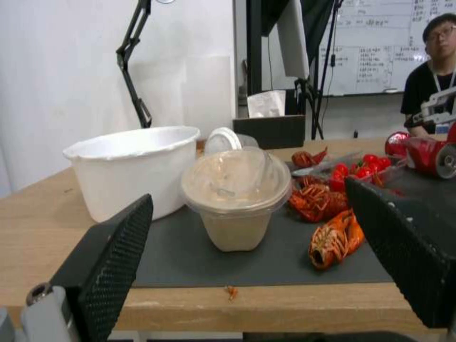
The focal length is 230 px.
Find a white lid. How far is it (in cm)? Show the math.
Position in the image: (222, 139)
Edge pixels: (205, 142), (237, 137)
Size in the image = √((237 − 205)² + (142 − 137)²) = 32 px
True size ≈ 6.6 cm
Depth = focal length × true size ÷ size in the image = 230 × 6.6 ÷ 32 = 47.4 cm
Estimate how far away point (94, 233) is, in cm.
8.8
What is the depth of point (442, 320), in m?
0.07
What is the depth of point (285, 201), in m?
0.25
